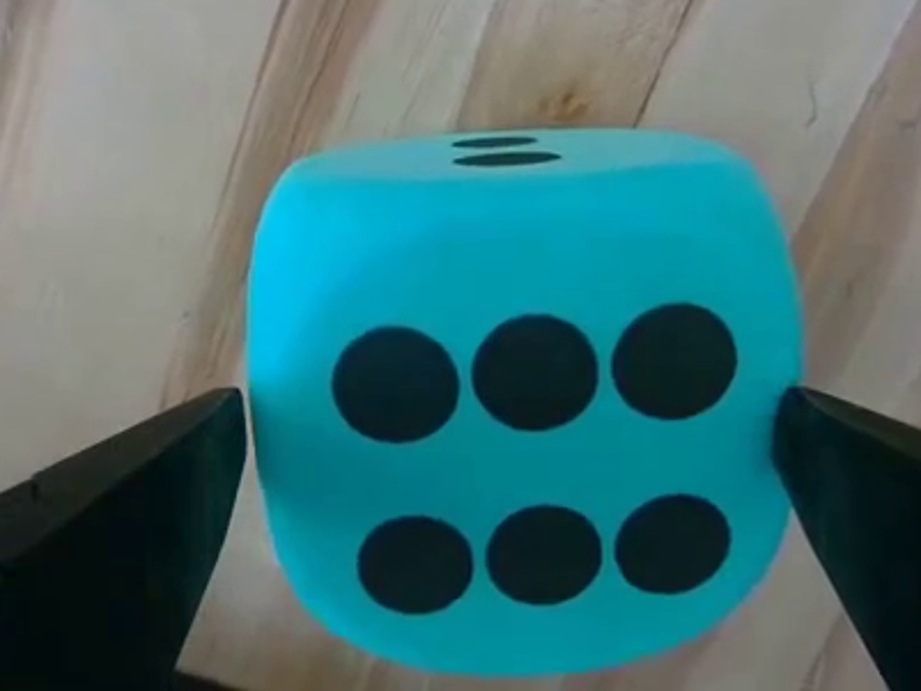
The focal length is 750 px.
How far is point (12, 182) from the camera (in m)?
0.172
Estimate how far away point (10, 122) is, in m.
0.168
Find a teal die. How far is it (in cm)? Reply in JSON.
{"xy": [527, 315], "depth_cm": 9.6}
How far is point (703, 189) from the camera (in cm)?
9.8
